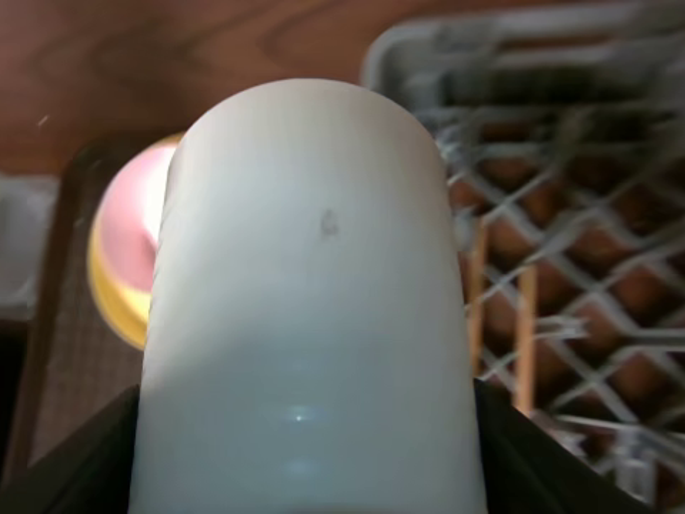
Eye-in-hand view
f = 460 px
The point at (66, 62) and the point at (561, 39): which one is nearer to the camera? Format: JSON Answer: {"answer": "point at (561, 39)"}
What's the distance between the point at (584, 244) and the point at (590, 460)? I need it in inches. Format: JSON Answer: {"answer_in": 10.8}
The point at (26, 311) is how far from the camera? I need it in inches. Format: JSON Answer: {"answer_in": 16.2}
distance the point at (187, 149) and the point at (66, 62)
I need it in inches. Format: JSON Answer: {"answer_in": 19.5}
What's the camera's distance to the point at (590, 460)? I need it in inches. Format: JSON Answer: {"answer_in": 2.6}
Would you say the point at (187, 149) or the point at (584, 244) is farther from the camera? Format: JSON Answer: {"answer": "point at (584, 244)"}
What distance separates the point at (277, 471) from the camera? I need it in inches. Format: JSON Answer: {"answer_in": 2.6}
